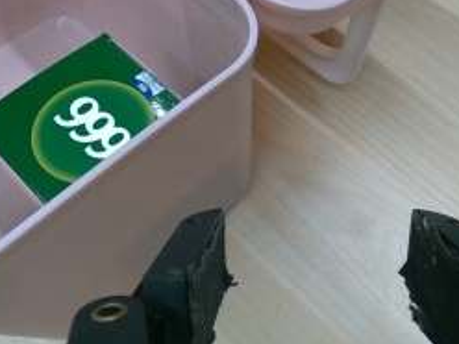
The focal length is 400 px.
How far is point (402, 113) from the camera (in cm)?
28.5
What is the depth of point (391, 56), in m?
0.303
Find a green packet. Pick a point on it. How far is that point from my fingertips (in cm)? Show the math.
Where the fingertips would meet: pixel (314, 245), depth ≈ 11.2 cm
Green packet: pixel (56, 126), depth ≈ 17.8 cm
Ahead = object depth − fingertip depth = 17.8 − 11.2 = 6.6 cm
Right of the fingertips ≈ -10.9 cm
Down from the fingertips ≈ -4.8 cm
Total distance = √(ahead² + right² + down²) = √(6.6² + (-10.9)² + (-4.8)²) = 13.6 cm
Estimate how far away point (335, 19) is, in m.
0.167
